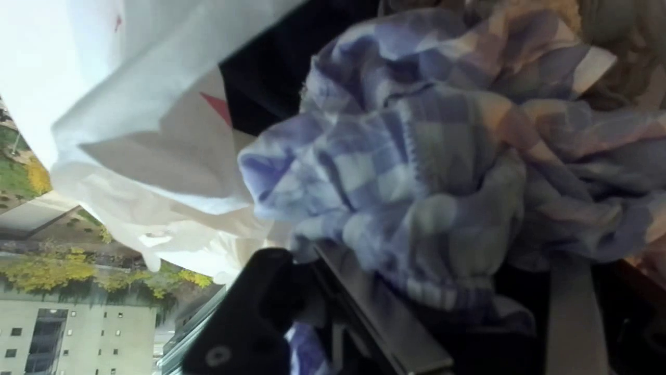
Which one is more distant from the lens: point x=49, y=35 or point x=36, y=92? point x=36, y=92
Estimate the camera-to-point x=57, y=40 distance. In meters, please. 0.225
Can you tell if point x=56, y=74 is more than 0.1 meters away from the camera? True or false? true
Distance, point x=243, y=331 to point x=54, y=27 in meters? 0.229
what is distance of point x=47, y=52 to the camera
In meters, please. 0.233
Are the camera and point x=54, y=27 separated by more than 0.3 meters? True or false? false
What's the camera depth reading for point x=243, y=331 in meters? 0.088
